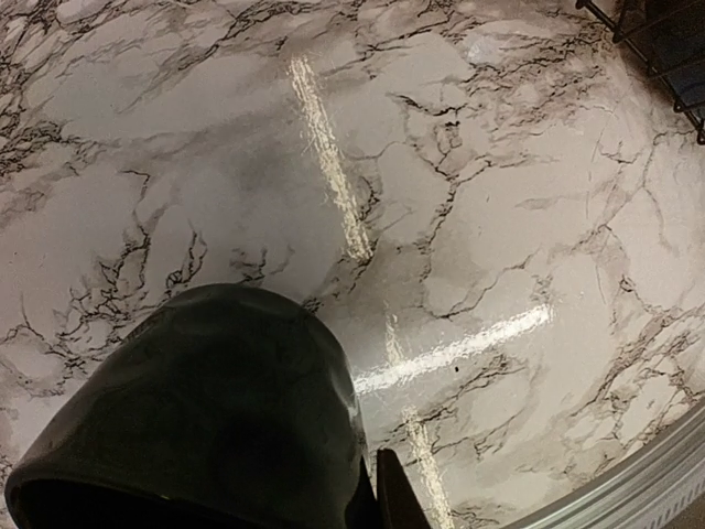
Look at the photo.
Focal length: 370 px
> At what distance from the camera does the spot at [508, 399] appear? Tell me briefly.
About 17.1 cm from the camera.
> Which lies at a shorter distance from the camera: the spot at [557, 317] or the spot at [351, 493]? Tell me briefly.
The closer one is the spot at [351, 493].
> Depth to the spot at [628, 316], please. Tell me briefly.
Depth: 17.4 cm.
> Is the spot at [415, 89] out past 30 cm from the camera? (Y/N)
N.
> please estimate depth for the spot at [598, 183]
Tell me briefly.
It's about 16.3 cm away.
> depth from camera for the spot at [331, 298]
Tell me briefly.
Approximately 15.7 cm.
